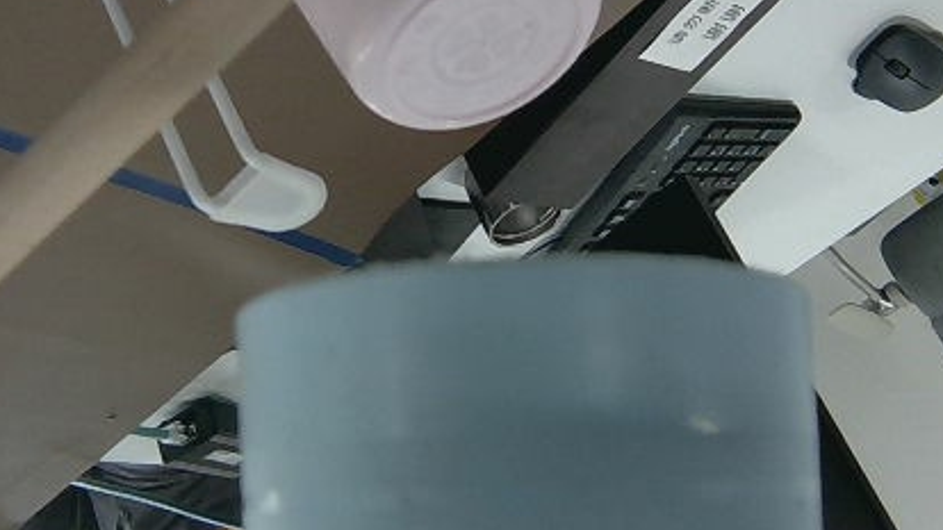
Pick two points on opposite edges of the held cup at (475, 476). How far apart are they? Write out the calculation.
Actual size ≈ 6.6 cm
Endpoints: (242, 476), (818, 476)
Apparent size = 818 − 242 = 576 px
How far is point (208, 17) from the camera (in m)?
0.17
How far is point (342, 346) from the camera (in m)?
0.11
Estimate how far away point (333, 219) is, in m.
0.54
